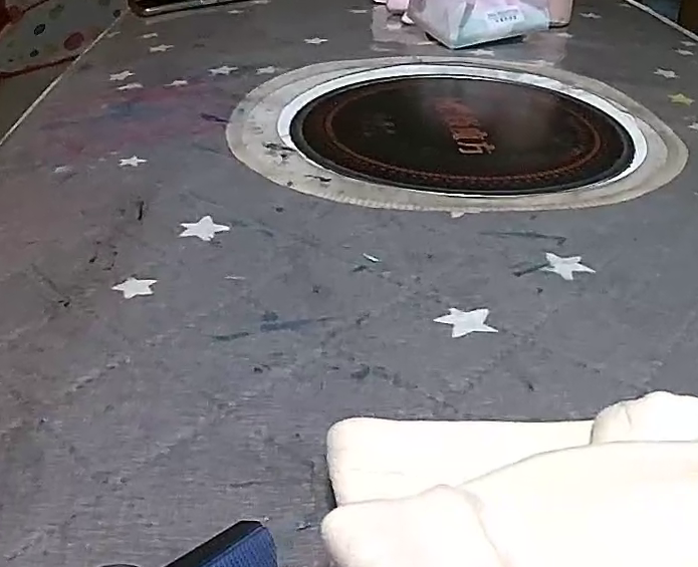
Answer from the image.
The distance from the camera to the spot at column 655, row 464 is 198 millimetres.
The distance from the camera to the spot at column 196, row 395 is 271 millimetres.
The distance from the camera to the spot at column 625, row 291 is 323 millimetres.
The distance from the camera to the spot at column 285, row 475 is 235 millimetres.
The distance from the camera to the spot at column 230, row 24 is 780 millimetres.
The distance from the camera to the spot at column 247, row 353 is 291 millimetres.
